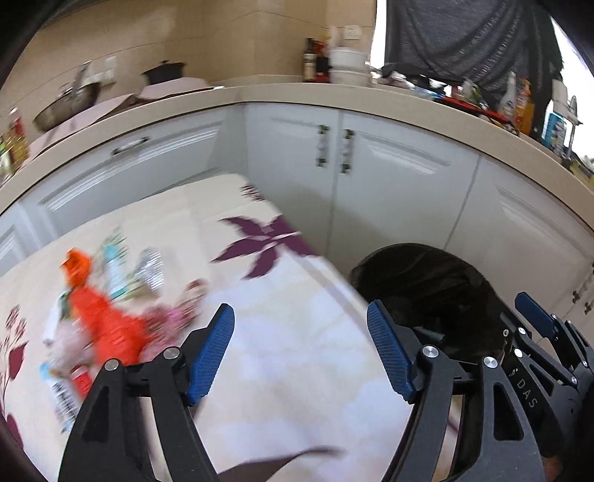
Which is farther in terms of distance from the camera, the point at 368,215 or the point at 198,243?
the point at 368,215

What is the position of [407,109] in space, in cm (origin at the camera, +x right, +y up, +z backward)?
(21.3, 27.9, -35.6)

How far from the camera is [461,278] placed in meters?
0.343

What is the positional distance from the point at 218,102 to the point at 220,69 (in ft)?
1.443

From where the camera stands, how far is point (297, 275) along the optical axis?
0.222 meters

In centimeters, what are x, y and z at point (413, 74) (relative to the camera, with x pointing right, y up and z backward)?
(46.6, 71.8, -64.2)

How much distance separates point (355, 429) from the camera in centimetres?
11.5

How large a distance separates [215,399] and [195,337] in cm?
8.5

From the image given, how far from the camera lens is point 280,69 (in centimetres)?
73.9

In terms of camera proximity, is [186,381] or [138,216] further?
[138,216]

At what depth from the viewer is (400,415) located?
0.392 feet

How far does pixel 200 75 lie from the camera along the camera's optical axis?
880mm

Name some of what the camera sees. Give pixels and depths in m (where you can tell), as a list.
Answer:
- dark shirt (464, 37)
- flowered tablecloth (297, 333): 0.175 m
- orange wrapper (100, 319)
- wok (67, 104)

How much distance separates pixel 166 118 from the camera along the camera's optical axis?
495 millimetres

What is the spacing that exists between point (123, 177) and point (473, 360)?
0.902 m

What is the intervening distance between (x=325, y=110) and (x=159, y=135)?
1.571 ft

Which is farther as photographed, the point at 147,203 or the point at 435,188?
the point at 435,188

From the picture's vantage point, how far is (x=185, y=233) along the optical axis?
27.0 centimetres
